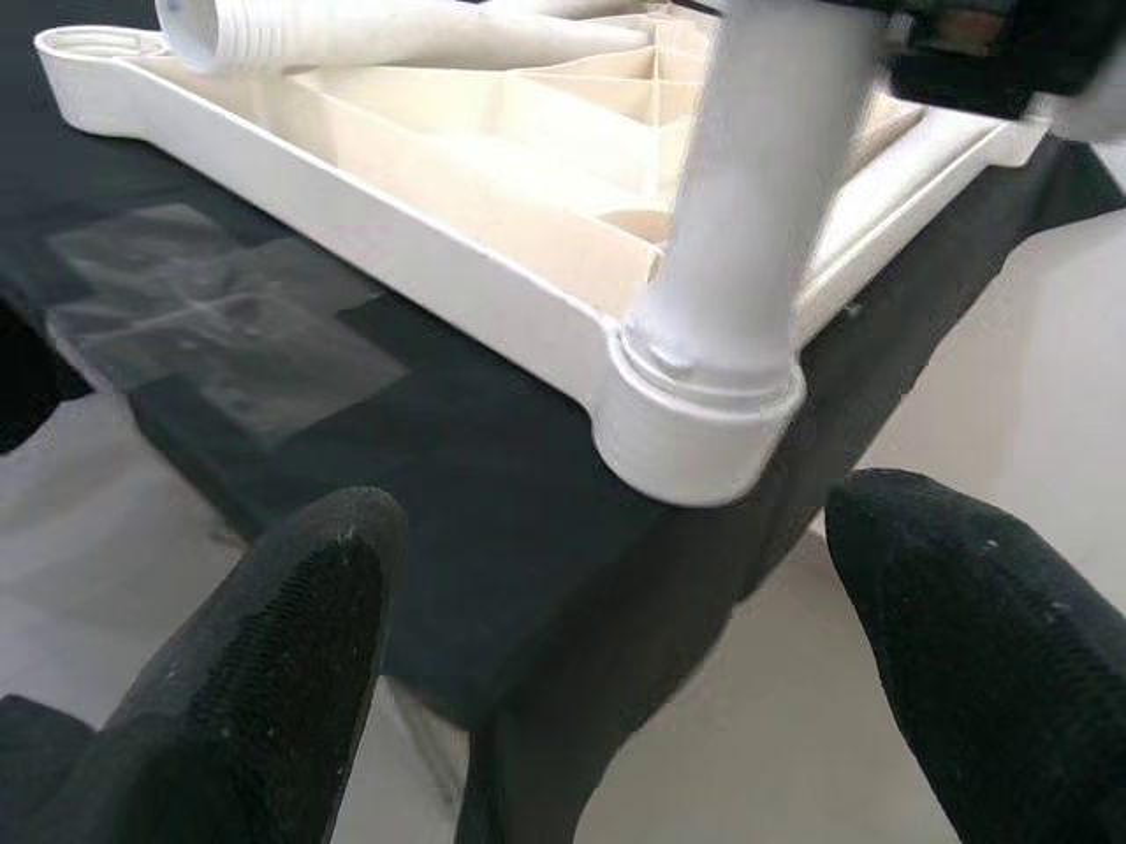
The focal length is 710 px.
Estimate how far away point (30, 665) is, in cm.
78.4
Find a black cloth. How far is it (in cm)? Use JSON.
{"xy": [998, 649], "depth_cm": 6.9}
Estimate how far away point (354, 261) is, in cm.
28.4
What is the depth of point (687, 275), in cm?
17.8
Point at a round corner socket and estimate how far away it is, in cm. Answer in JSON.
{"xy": [687, 452], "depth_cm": 20.0}
